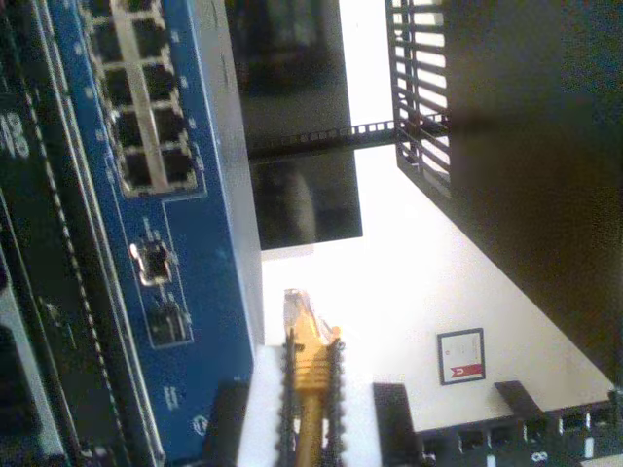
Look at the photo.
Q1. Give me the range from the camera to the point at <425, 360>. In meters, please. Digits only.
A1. 3.1

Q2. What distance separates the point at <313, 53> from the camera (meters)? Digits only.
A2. 2.7

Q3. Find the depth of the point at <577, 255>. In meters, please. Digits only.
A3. 0.3

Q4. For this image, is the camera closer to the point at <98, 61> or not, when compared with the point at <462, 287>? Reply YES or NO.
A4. YES.

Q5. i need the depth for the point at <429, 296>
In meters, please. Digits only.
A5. 3.1

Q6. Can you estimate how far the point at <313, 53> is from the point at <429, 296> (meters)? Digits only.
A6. 1.3

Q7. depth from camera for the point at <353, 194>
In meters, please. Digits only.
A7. 3.0

